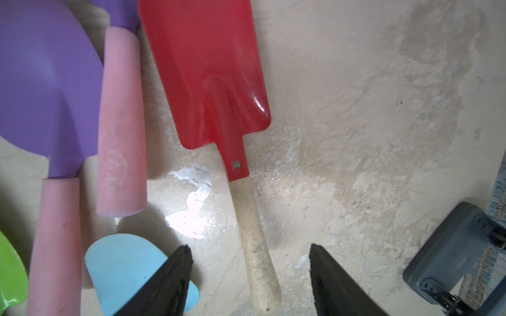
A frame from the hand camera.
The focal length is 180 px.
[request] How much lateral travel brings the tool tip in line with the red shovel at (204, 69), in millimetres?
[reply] left 33 mm
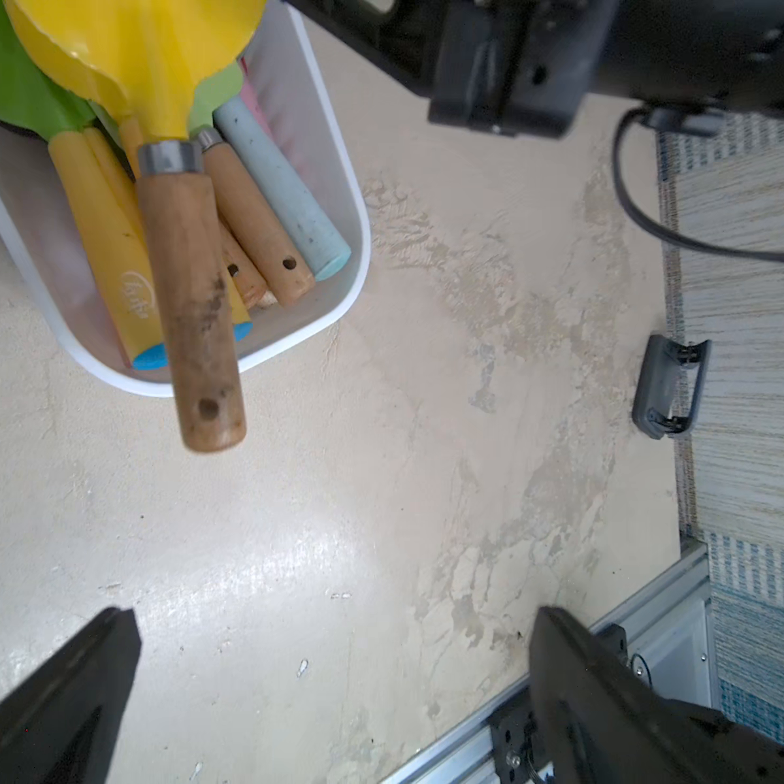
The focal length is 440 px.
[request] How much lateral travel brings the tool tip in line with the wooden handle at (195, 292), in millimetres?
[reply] left 41 mm
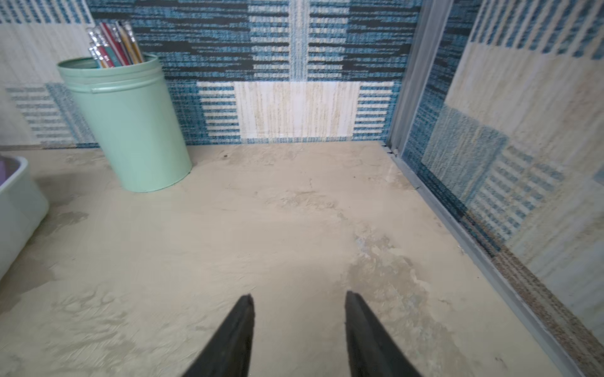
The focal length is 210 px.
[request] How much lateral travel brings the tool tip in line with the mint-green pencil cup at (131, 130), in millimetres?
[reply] left 226 mm
